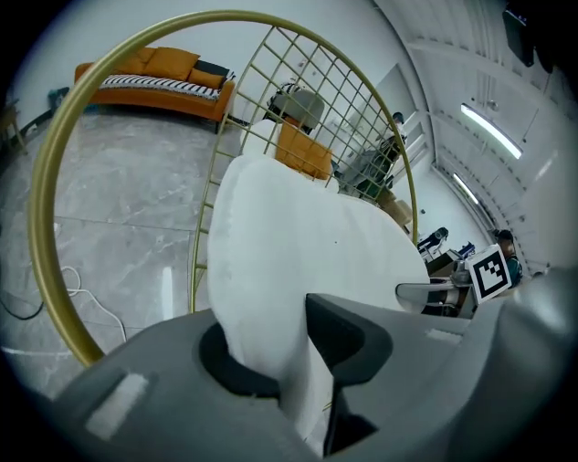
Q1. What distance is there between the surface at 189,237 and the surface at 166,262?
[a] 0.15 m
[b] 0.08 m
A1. [a] 0.15 m

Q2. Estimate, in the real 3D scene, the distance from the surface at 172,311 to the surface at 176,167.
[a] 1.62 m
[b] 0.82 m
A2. [b] 0.82 m

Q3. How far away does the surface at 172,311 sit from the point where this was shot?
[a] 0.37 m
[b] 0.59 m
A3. [a] 0.37 m

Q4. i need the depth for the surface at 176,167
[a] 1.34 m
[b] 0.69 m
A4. [b] 0.69 m

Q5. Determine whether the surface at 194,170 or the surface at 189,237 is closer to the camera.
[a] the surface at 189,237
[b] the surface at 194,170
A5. [a] the surface at 189,237

